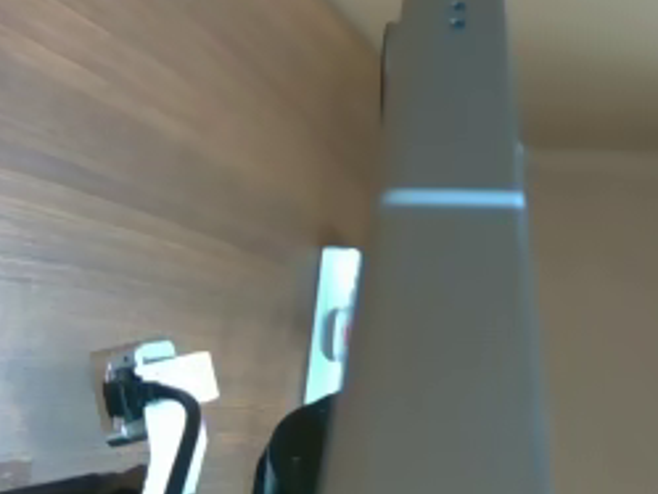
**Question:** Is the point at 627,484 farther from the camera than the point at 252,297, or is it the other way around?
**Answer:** the point at 627,484

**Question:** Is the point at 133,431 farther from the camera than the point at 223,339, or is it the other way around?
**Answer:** the point at 223,339

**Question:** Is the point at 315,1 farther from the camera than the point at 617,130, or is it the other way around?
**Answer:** the point at 617,130

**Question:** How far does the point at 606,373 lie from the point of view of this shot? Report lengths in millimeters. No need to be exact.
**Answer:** about 1079 mm

